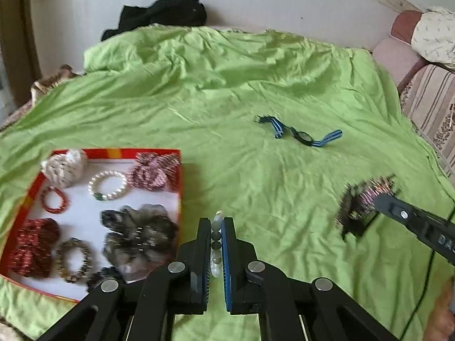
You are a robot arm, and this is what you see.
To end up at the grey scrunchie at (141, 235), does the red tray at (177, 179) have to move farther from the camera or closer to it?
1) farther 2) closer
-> 2) closer
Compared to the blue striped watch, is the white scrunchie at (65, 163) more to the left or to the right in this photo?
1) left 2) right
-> 1) left
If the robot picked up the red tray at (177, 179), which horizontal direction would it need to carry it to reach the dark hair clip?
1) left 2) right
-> 2) right
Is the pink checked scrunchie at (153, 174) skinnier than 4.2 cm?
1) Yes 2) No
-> 2) No
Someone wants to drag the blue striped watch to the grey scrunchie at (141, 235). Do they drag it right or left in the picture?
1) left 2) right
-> 1) left
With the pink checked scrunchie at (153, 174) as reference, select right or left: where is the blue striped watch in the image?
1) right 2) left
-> 1) right
